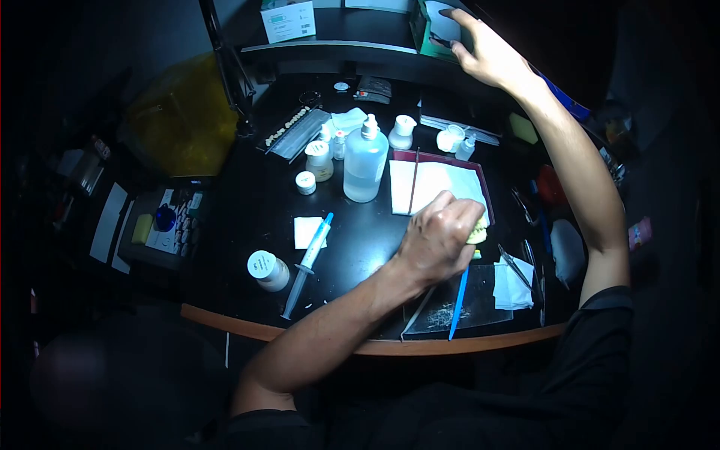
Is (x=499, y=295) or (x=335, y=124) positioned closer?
(x=499, y=295)

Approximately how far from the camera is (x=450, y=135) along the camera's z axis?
1.349ft

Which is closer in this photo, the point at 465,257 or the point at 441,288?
the point at 465,257

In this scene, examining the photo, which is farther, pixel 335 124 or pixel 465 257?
pixel 335 124

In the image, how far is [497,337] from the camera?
0.298m

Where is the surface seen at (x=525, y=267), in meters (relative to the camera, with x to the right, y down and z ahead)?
(0.308, 0.065, 0.345)

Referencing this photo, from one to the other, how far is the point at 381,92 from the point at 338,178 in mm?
274

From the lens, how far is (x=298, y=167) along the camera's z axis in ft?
1.370

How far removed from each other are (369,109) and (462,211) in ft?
1.217

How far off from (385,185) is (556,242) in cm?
39.5

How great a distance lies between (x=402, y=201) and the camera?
0.380 m

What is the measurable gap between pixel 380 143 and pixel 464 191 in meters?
0.205

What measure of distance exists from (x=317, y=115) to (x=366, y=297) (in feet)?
1.245

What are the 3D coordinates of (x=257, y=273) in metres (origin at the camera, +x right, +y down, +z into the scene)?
(-0.128, 0.050, 0.263)

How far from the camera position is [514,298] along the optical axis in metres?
0.325

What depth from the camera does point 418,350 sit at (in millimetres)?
292

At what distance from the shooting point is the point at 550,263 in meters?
0.362

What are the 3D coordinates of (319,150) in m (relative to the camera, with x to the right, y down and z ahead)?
(-0.065, -0.132, 0.349)

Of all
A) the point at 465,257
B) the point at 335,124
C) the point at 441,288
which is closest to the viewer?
the point at 465,257

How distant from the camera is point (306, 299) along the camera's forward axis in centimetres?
31.5

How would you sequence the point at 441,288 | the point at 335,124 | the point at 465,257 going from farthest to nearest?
the point at 335,124, the point at 441,288, the point at 465,257

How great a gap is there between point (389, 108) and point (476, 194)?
0.288 meters

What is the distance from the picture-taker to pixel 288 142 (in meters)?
0.395
